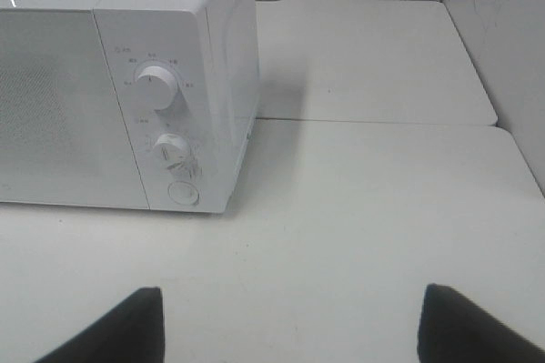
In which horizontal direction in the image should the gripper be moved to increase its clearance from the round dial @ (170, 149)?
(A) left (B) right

(B) right

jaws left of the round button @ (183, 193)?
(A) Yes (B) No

(B) No

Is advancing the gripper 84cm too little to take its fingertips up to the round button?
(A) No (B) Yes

(A) No

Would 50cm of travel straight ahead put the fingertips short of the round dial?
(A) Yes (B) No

(B) No

